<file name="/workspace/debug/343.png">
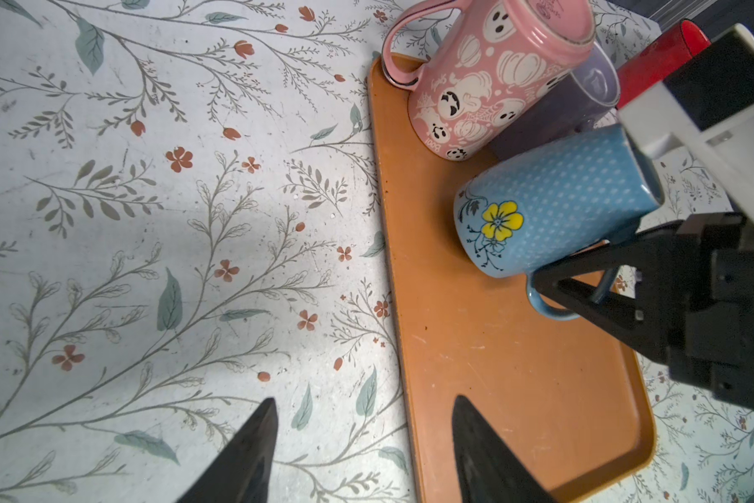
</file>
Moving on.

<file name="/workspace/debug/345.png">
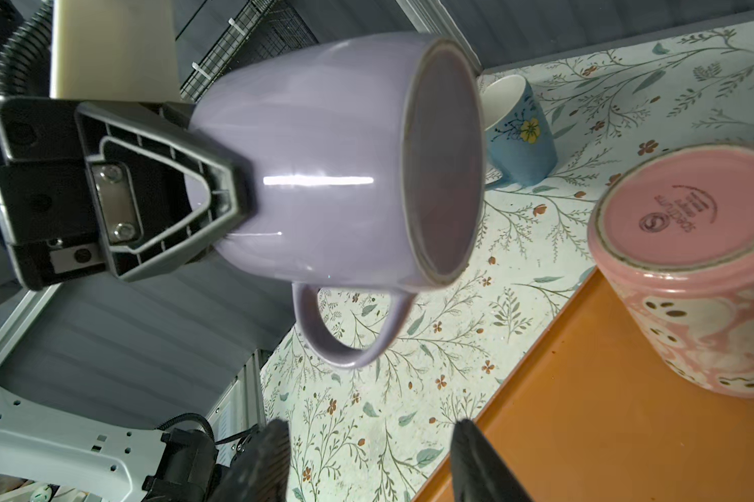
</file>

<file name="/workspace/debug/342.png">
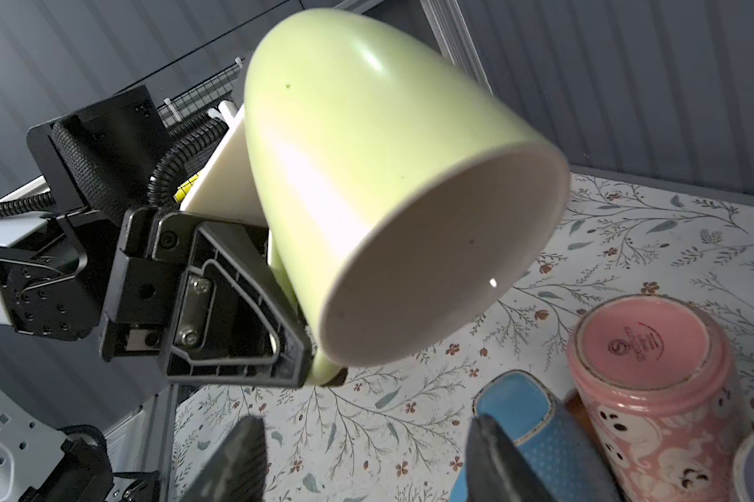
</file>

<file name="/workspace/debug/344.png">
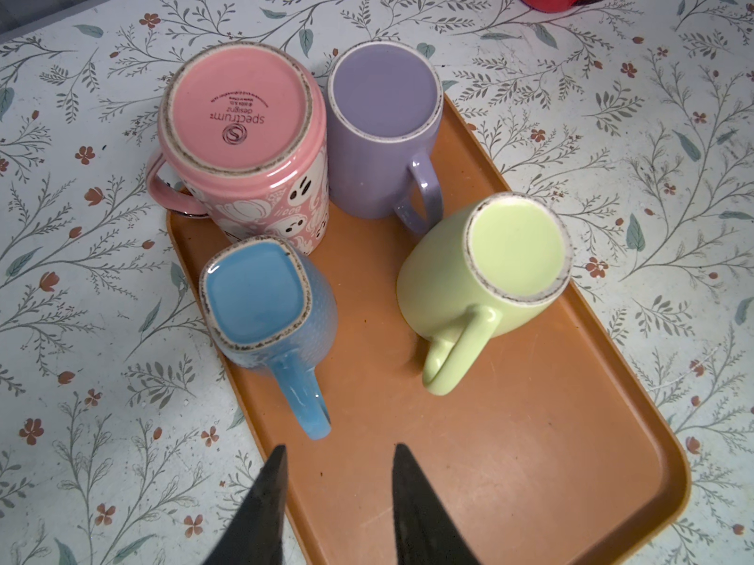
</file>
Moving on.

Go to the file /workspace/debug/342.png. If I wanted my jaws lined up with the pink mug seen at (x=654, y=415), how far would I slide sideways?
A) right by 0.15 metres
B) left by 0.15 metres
A) right by 0.15 metres

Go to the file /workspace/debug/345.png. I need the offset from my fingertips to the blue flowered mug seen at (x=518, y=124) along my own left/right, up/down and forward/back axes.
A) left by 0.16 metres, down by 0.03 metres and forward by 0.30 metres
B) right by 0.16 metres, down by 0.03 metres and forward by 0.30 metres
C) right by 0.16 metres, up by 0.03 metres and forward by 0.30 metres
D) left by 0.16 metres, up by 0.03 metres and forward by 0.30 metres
C) right by 0.16 metres, up by 0.03 metres and forward by 0.30 metres

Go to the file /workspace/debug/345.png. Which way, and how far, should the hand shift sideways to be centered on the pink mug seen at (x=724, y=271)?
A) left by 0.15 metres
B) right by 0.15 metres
B) right by 0.15 metres

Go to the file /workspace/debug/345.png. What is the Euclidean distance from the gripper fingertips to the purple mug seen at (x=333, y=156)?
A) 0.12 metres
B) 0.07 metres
B) 0.07 metres

